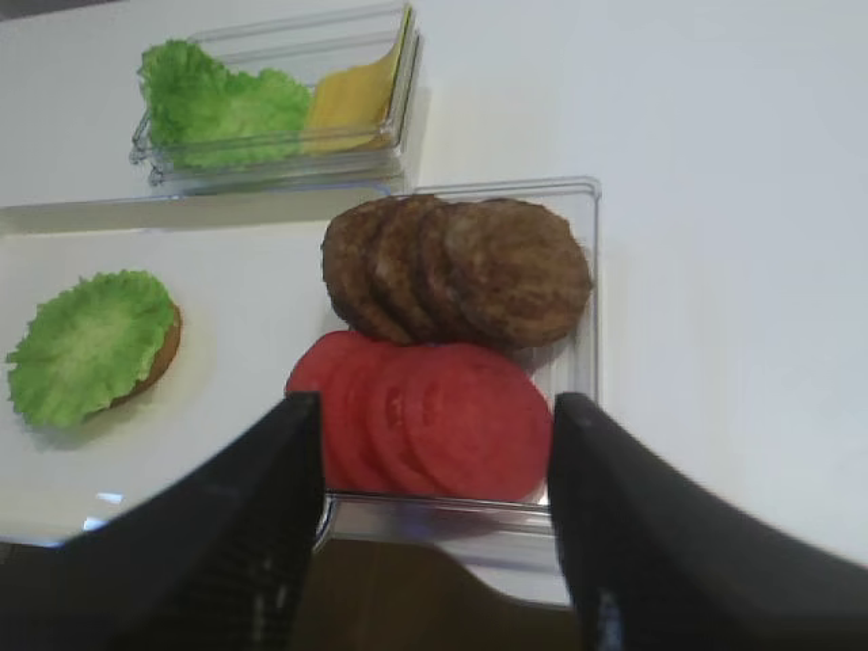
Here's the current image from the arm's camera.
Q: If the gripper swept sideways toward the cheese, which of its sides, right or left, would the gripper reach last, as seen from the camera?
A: Left
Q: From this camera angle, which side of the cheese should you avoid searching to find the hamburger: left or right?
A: Right
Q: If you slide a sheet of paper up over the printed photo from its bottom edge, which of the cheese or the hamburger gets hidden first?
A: The hamburger
